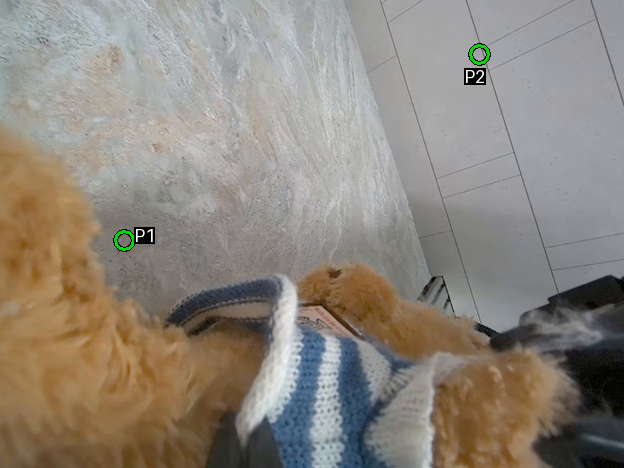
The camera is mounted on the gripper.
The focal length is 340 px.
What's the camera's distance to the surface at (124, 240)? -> About 7.3 in.
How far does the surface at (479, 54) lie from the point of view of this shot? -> About 25.9 in.
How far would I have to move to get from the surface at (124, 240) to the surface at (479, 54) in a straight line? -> About 26.7 in.
